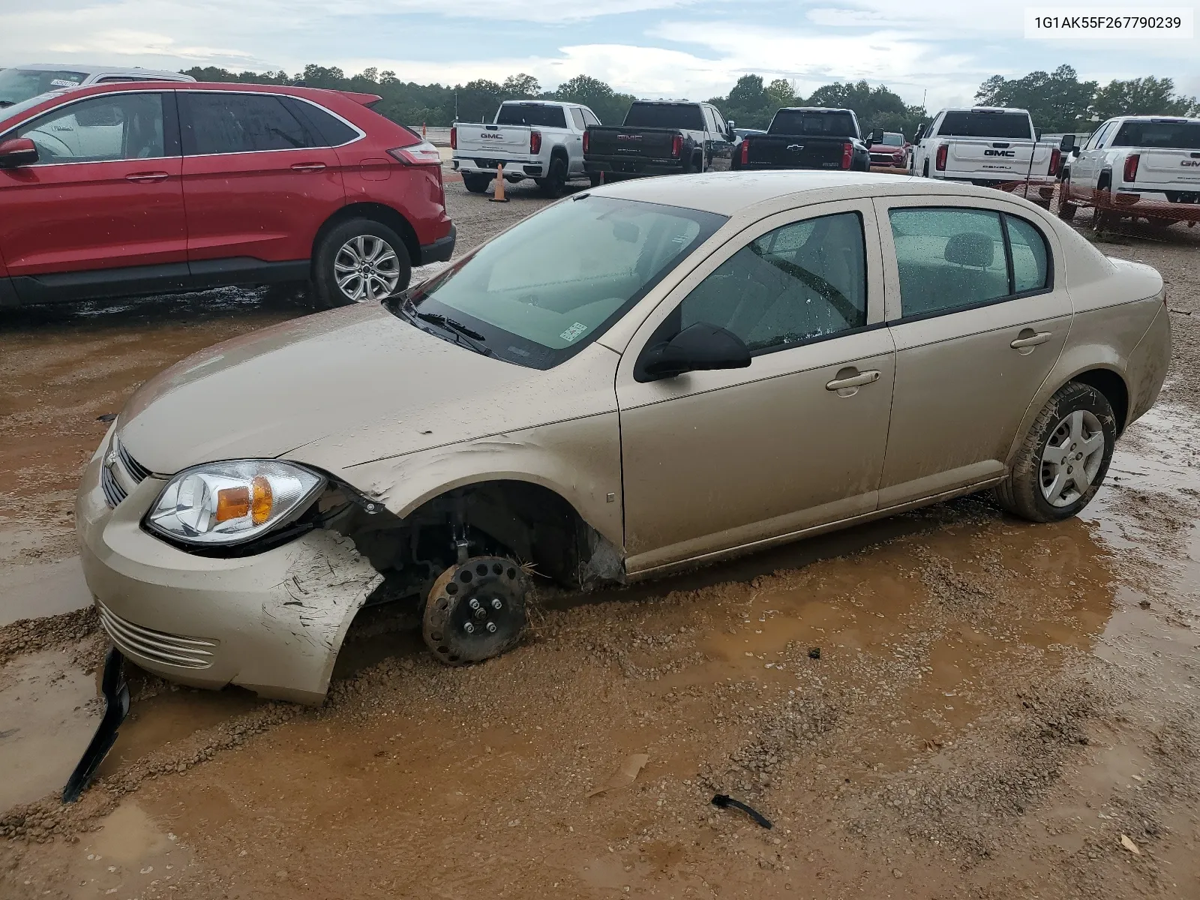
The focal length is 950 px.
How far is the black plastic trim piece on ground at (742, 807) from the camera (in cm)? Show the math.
Edges: (713, 796), (772, 823)
Physical span ≈ 18.4 cm
Apparent span = sqrt((772 - 713)^2 + (823 - 796)^2) = 65 px
Depth = focal length * physical span / apparent span = 950 * 18.4 / 65 = 268.9 cm
